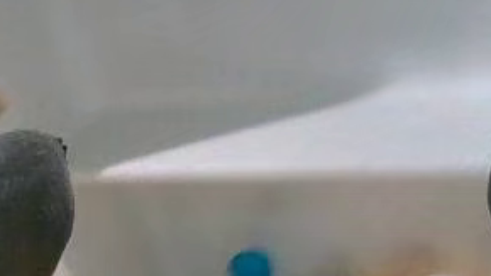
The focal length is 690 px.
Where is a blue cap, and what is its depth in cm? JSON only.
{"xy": [249, 268], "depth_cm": 48.6}
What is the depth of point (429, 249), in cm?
46.2
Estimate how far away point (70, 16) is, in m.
0.41
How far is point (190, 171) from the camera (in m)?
0.40
